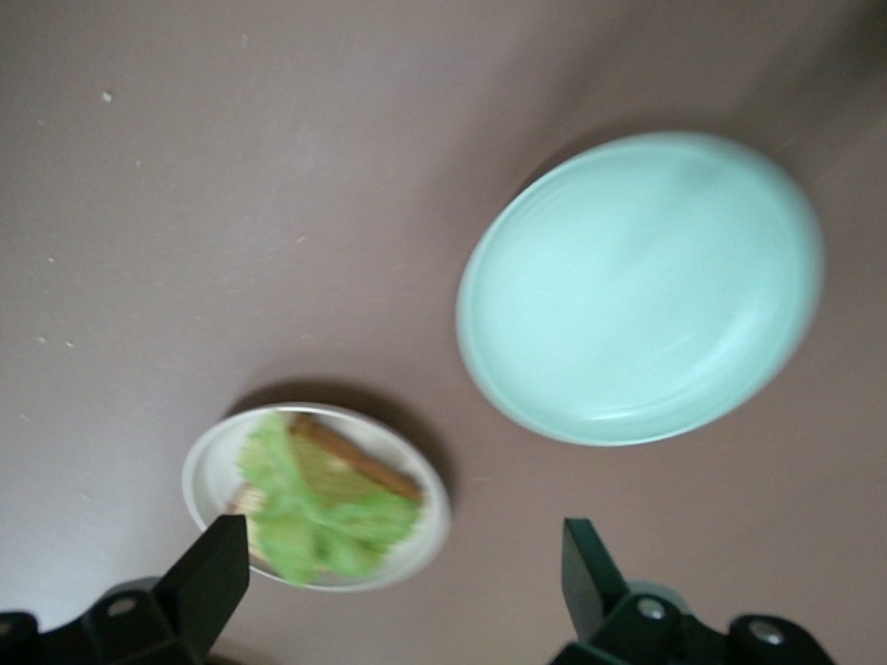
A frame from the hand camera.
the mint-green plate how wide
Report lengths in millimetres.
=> 217 mm.
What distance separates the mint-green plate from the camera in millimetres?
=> 329 mm.
